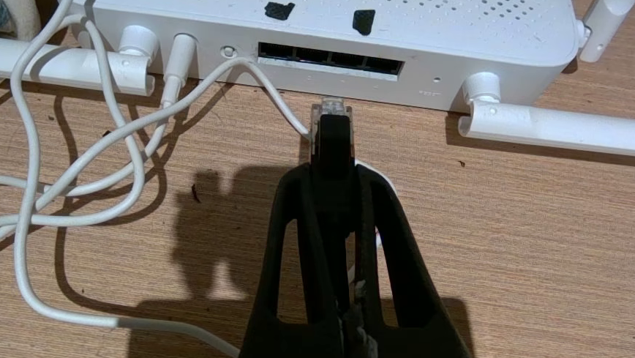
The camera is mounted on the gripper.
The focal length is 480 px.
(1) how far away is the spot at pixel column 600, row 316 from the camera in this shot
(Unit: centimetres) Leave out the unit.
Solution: 17.6
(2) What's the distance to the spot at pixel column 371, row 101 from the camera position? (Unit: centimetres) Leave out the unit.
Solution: 21.1
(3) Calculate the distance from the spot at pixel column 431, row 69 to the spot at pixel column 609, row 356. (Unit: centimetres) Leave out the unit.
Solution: 12.1
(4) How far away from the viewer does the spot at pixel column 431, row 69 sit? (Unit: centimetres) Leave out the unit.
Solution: 17.7
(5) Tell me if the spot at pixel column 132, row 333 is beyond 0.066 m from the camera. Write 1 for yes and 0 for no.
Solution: 1
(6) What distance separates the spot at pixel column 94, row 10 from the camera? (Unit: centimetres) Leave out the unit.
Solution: 16.5
